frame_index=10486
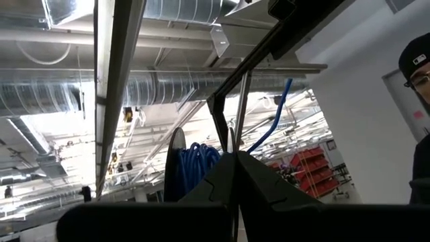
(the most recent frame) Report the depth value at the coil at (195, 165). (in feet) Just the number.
0.4
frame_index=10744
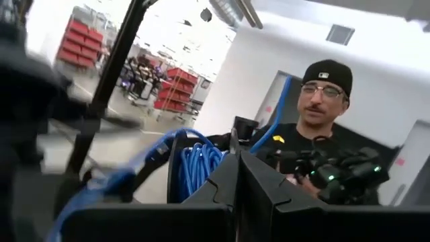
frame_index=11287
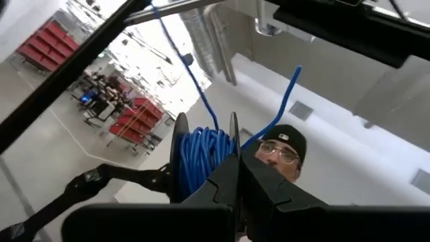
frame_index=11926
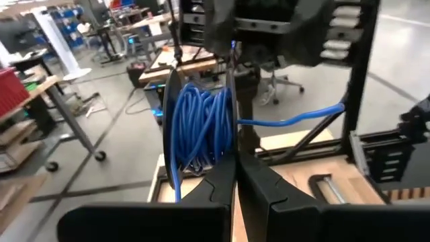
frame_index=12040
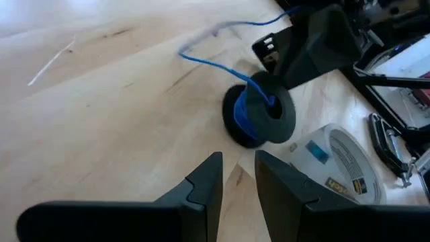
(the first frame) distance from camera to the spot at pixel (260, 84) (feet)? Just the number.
11.8
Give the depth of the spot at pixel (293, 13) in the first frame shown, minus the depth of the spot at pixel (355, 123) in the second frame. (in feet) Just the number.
-8.3
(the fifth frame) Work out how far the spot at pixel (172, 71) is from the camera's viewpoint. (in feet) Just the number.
0.7
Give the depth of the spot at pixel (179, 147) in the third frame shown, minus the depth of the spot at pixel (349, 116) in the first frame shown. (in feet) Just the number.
-10.4
